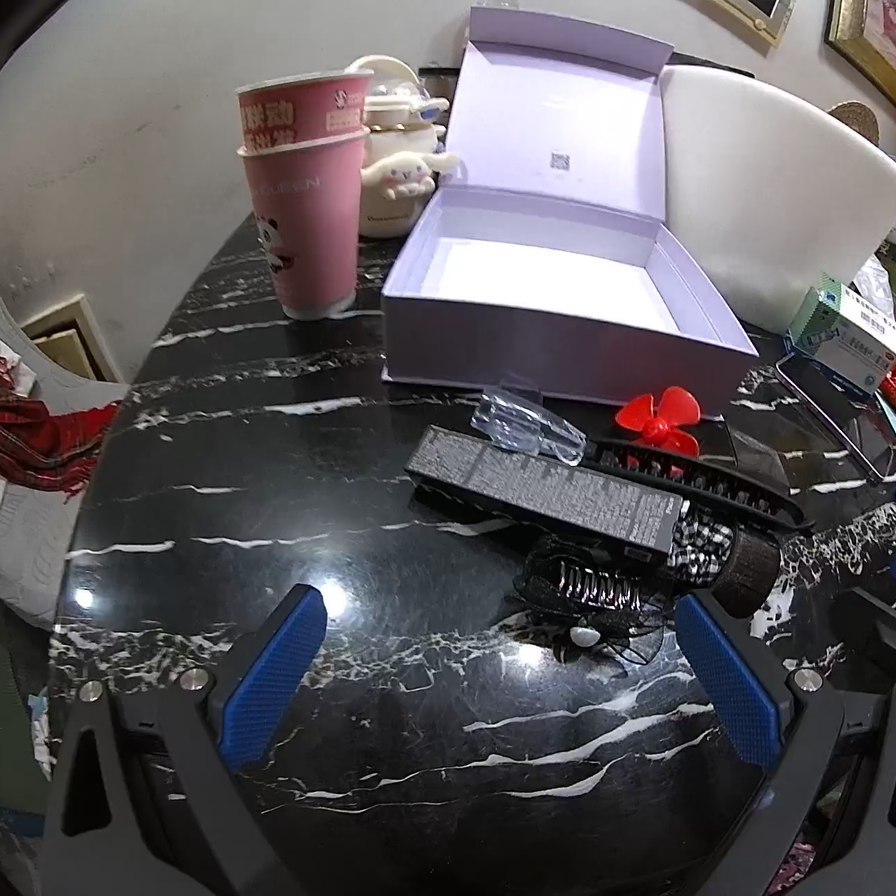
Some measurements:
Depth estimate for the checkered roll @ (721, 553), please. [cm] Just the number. 15.7
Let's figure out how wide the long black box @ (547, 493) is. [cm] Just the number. 2.7
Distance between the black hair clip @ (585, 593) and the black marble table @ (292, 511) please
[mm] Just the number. 136
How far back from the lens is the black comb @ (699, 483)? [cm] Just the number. 17.8
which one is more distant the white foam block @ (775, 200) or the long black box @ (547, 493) white foam block
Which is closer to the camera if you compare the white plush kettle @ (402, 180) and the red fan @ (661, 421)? red fan
